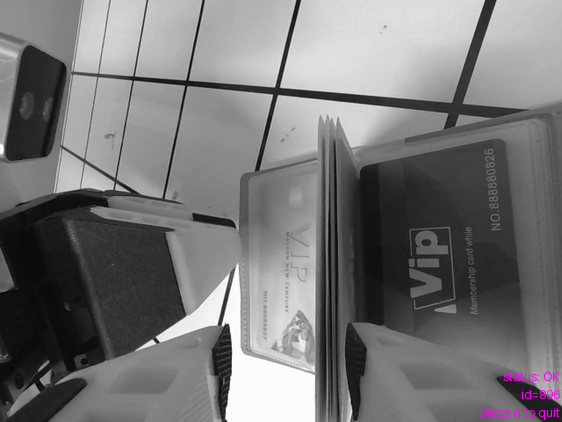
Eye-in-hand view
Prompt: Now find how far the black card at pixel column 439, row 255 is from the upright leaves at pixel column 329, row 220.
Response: ~0.055 meters

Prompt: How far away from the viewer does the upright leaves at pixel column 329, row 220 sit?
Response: Depth: 0.093 meters.

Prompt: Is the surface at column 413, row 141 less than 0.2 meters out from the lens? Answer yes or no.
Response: yes

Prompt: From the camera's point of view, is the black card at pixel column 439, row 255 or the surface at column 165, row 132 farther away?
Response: My answer is the surface at column 165, row 132.

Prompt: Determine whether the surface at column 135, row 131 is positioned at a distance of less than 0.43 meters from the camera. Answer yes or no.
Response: yes

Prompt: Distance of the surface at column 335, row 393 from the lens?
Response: It's 0.092 meters away.

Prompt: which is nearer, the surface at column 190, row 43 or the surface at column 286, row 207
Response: The surface at column 286, row 207.

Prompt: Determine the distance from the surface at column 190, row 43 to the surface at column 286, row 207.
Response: 0.168 meters

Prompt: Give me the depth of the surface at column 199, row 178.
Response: 0.245 meters.

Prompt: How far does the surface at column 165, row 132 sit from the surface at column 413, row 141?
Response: roughly 0.207 meters

